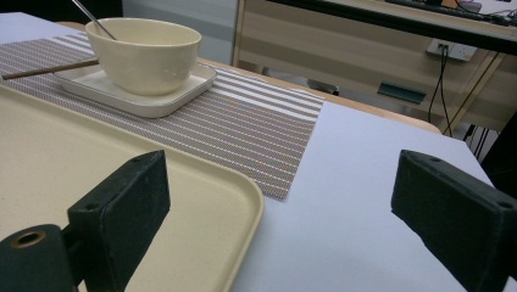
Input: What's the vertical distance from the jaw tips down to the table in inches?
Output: 3.1 inches
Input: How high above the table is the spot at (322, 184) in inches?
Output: 0.0 inches
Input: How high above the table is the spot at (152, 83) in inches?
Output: 1.0 inches
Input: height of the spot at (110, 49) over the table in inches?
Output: 2.3 inches
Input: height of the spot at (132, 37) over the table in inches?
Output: 1.9 inches
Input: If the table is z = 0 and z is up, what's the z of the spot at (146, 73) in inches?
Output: 1.5 inches
